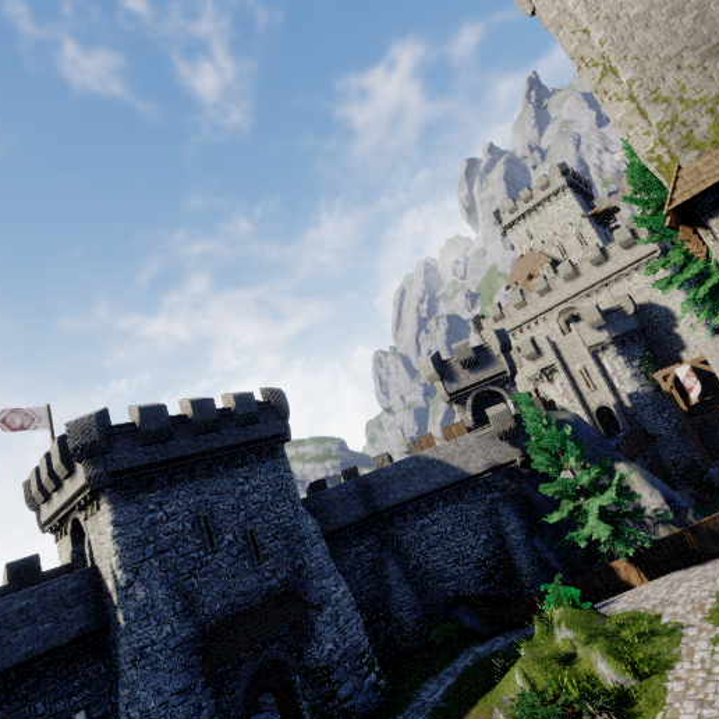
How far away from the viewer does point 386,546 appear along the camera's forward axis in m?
30.0

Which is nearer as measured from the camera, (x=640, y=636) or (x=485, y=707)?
(x=640, y=636)

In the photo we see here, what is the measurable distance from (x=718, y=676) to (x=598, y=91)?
16.3 meters

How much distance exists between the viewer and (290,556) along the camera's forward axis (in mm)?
24534

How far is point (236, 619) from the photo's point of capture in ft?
69.6

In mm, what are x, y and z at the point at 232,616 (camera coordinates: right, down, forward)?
(-5910, 11966, 21379)

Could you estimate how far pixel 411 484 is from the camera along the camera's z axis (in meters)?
30.1

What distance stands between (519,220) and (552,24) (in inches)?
2035

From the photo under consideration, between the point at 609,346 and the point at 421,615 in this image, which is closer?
the point at 421,615

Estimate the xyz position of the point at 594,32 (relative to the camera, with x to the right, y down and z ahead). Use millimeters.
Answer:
(6703, -9316, 12240)

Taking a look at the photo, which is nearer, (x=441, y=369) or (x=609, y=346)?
(x=441, y=369)

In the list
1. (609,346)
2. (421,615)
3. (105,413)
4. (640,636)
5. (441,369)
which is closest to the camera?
(640,636)

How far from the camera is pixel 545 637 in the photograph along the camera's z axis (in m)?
16.4

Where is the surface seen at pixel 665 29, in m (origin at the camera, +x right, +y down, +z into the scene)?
(7.95, -8.56, 11.10)

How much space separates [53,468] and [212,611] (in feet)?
33.4

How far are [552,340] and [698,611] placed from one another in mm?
36976

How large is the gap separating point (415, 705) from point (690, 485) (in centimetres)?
2801

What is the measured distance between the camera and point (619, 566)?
841 inches

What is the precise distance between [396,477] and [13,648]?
2052 centimetres

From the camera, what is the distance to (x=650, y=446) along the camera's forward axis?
38.1 metres

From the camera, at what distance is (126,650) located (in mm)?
18573

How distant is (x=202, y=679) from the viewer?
19152 mm

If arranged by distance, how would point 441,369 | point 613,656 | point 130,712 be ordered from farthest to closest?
1. point 441,369
2. point 130,712
3. point 613,656
